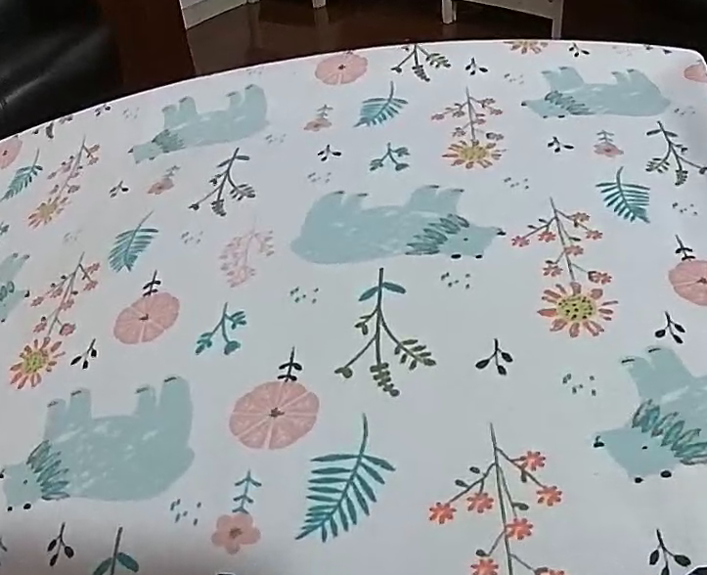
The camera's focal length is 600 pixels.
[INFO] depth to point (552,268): 172 millimetres
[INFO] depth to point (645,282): 163 millimetres
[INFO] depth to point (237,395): 157 millimetres
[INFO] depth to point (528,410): 138 millimetres
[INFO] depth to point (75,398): 167 millimetres
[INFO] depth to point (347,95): 262 millimetres
